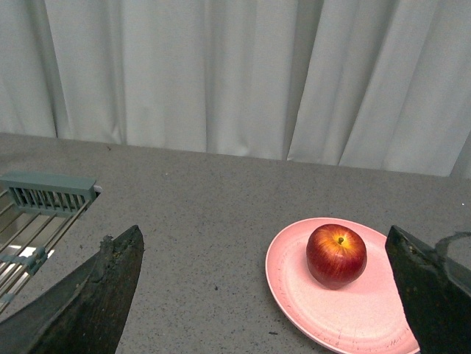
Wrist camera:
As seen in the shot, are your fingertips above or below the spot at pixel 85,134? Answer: Below.
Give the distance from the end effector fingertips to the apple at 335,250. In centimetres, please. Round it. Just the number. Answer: 31
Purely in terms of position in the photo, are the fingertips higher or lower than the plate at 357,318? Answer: Higher.
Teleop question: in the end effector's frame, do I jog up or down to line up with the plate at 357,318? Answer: down
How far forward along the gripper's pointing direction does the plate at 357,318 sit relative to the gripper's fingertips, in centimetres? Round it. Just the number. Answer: 16
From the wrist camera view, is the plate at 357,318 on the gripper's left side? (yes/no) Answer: No.
